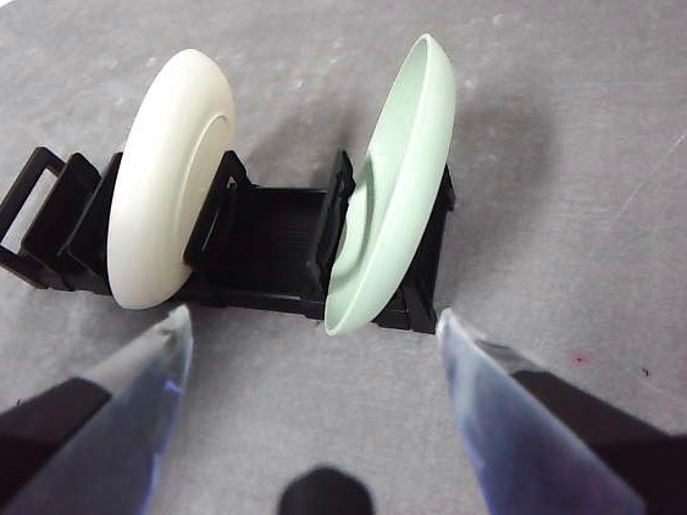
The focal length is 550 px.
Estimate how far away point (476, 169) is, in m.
0.456
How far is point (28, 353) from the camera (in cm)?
50.8
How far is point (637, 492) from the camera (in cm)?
6.7
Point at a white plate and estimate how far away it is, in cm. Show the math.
Pixel: (181, 136)
Opposite edges: (126, 306), (206, 56)
Size in the image = √((206 - 126)² + (306 - 56)²) = 262 px
Physical size ≈ 18.0 cm
Depth = focal length · physical size / size in the image = 550 · 18.0 / 262 = 37.8 cm
